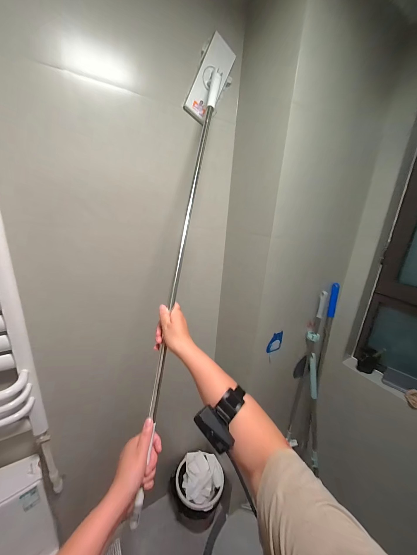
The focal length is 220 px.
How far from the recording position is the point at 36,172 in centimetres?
73.5

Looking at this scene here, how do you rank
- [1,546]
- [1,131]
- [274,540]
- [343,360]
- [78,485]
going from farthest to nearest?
[343,360], [78,485], [1,546], [1,131], [274,540]

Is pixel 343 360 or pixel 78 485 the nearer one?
pixel 78 485

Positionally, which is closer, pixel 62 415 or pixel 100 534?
pixel 100 534

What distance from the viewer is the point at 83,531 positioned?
328 mm

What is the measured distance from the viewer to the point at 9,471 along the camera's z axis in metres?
0.751

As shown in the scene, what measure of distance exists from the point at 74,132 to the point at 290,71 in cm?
68.7

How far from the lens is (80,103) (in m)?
0.669

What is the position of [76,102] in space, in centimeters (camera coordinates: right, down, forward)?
(-39.6, -52.4, 66.7)

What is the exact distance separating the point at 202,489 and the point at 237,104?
1773 mm

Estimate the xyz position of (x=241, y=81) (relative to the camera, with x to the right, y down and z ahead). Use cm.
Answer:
(12.3, -72.6, 82.5)

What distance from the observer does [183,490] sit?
1095mm

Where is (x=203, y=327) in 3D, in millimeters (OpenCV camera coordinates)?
(-26, 254, 1122)

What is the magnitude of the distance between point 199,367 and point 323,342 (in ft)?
2.950

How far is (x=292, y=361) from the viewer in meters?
1.180

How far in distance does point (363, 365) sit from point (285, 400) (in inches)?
17.98

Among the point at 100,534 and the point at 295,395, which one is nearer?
the point at 100,534

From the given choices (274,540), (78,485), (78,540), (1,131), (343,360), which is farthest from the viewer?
(343,360)

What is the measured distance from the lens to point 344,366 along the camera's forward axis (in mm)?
1217

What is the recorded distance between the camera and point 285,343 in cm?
121.3

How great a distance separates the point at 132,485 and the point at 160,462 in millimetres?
1221

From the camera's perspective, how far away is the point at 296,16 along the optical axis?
2.041ft

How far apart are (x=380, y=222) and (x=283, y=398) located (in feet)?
3.277
